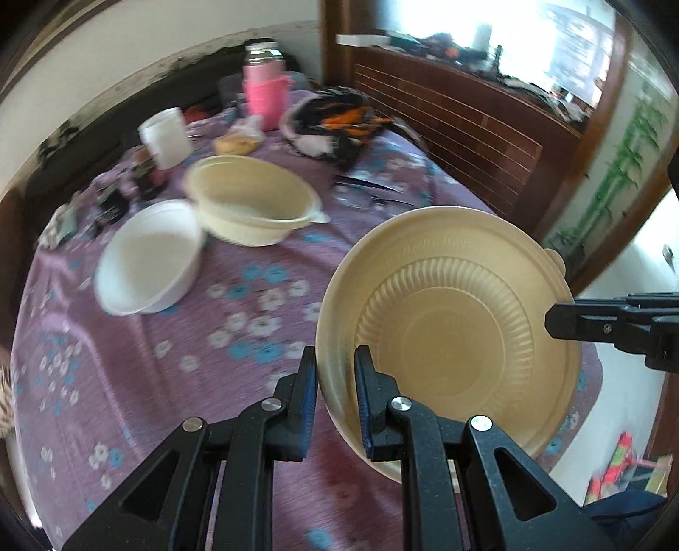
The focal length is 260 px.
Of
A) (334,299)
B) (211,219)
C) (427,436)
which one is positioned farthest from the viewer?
(211,219)

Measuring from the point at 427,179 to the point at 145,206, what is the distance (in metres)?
0.450

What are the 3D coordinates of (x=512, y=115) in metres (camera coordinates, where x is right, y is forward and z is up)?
(0.536, 0.536, 0.523)

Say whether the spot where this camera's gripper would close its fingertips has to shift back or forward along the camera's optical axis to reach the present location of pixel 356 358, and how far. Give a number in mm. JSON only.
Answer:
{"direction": "back", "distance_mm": 25}

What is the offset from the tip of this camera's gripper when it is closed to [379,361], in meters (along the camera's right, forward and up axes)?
(0.023, 0.007, -0.007)

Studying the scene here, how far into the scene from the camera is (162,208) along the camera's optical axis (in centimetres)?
25.8

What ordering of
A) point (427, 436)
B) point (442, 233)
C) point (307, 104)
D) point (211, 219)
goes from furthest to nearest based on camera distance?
point (307, 104) > point (211, 219) > point (442, 233) > point (427, 436)

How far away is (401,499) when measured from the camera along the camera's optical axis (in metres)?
0.149

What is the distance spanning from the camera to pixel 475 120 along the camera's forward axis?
0.660 m

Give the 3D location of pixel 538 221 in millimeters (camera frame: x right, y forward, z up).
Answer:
(703, 699, 223)

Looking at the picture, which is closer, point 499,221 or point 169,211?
point 499,221

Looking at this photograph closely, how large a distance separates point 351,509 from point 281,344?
0.156 meters

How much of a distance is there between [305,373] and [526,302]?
0.134m

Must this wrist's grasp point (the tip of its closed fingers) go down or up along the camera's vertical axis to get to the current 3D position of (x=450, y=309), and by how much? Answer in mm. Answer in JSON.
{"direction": "up", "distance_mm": 20}

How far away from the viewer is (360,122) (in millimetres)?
359

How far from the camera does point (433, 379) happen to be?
139 mm

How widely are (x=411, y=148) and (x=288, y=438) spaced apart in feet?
1.453

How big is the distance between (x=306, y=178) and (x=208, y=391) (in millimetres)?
293

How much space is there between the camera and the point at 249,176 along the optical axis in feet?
0.962

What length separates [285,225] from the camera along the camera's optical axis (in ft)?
0.732

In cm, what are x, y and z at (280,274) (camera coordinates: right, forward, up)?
(-5.9, 26.2, 1.1)

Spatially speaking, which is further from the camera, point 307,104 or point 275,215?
point 307,104

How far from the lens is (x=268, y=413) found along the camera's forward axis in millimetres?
72

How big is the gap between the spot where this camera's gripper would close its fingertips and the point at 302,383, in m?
0.043

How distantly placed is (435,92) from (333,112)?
664 mm

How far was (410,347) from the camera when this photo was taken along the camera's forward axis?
14.3cm

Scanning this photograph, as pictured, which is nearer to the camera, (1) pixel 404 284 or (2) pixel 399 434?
(2) pixel 399 434
